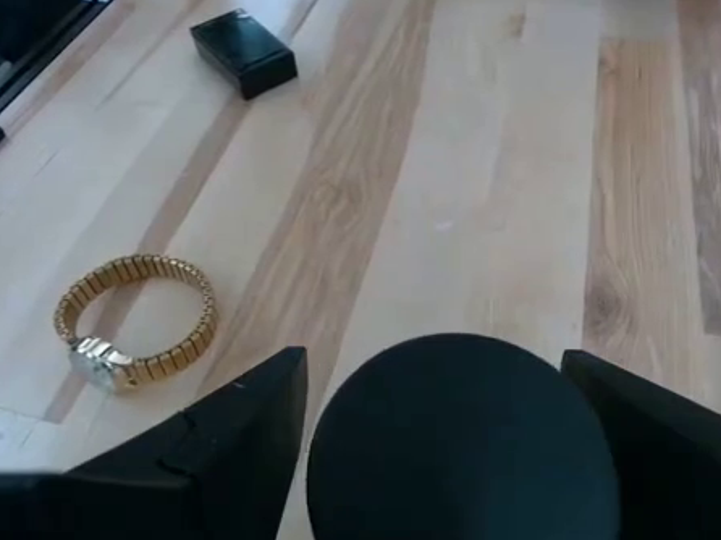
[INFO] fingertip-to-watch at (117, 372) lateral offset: left: 10.4 cm
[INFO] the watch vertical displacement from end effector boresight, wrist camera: down: 3.7 cm
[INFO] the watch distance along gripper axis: 6.2 cm
